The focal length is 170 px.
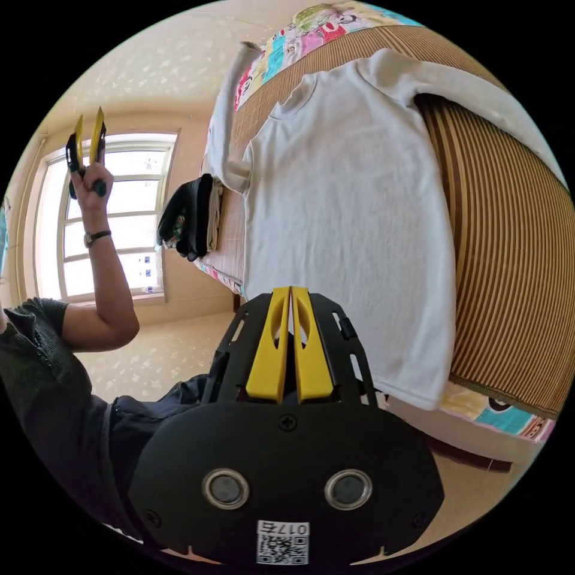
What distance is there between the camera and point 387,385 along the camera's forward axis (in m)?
0.201

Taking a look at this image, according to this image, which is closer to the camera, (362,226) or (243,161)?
(362,226)

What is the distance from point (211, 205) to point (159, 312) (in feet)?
4.698

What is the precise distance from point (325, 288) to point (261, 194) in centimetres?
30.6

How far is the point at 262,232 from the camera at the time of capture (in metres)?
0.400

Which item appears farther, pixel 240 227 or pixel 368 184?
pixel 240 227

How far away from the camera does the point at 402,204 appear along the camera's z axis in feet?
0.553

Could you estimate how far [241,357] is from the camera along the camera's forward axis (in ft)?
0.234

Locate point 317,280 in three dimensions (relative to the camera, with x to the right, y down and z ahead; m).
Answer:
(0.051, -0.023, 0.284)

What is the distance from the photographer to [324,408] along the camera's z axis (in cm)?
4.8

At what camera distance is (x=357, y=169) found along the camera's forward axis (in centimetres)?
20.3

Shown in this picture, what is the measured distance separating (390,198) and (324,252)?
0.132 m

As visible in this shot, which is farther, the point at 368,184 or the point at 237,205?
the point at 237,205

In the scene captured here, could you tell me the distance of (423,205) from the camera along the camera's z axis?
5.87 inches

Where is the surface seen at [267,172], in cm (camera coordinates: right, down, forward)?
(-5.2, -30.9, 36.3)

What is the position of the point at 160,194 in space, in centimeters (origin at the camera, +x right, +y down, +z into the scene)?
(-130.4, -100.8, 125.0)

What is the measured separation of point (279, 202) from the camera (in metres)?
0.343

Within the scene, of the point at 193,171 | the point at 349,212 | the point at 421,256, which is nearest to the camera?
the point at 421,256

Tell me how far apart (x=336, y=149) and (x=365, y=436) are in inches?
13.77

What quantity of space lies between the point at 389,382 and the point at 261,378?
229mm

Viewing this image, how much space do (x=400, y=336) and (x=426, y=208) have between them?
16.7cm

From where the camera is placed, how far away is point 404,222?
17.2cm

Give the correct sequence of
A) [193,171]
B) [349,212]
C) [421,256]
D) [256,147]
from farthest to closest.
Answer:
[193,171], [256,147], [349,212], [421,256]
